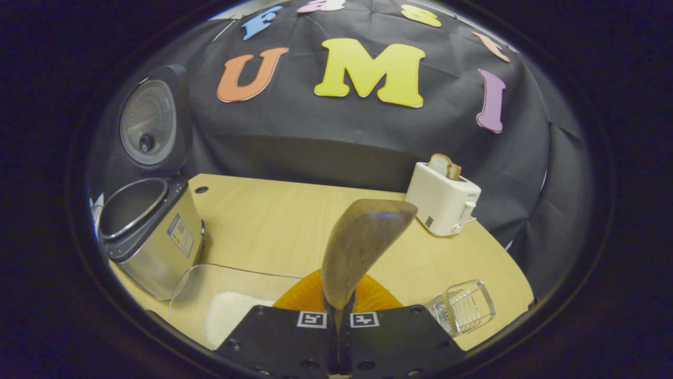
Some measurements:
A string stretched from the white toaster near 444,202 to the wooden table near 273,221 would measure 40cm.
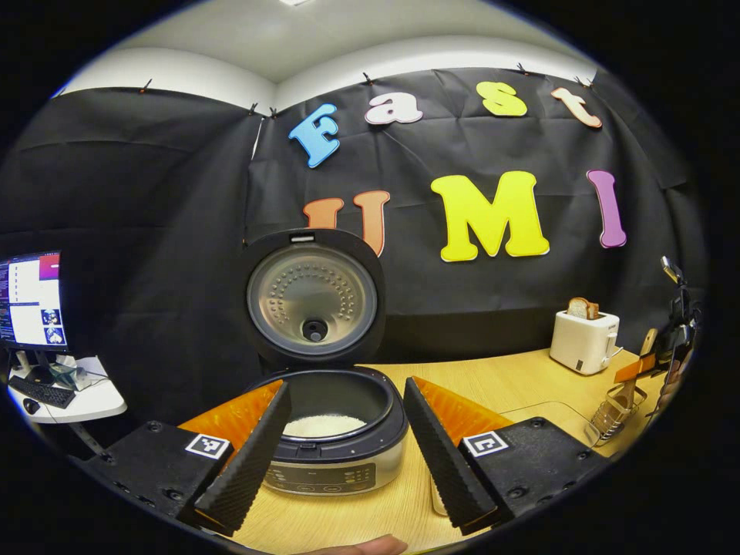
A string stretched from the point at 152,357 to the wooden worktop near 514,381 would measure 109cm.
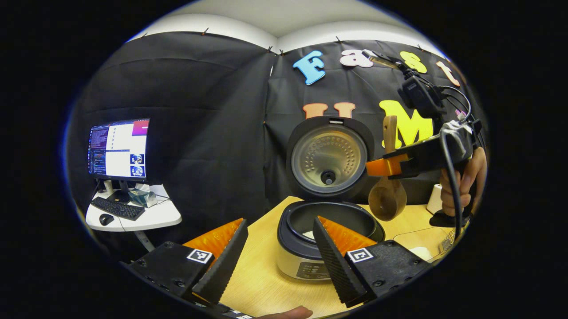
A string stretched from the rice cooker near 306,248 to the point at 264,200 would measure 89cm.
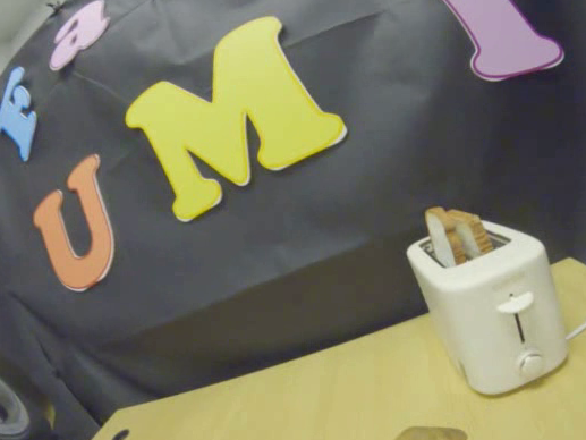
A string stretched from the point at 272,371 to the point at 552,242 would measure 56cm.
